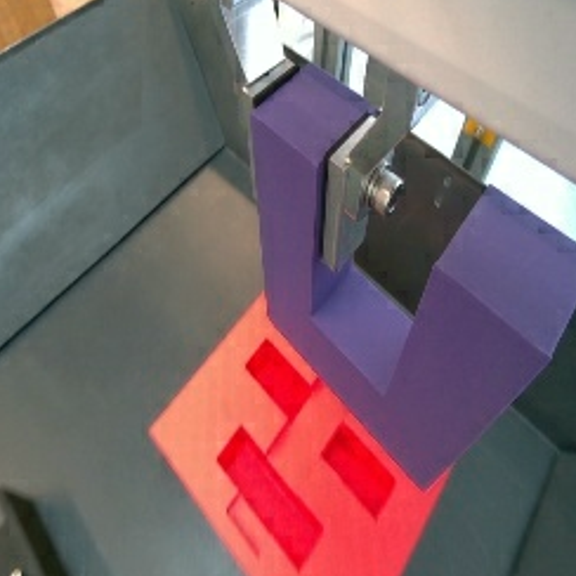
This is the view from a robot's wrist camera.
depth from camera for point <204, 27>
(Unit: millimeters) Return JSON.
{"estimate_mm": 524}
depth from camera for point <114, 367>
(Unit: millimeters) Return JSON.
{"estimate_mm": 436}
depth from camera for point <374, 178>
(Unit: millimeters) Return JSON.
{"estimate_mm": 109}
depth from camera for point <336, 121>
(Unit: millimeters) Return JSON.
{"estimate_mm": 119}
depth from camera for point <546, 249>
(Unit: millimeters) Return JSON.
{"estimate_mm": 95}
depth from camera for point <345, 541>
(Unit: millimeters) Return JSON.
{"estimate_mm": 314}
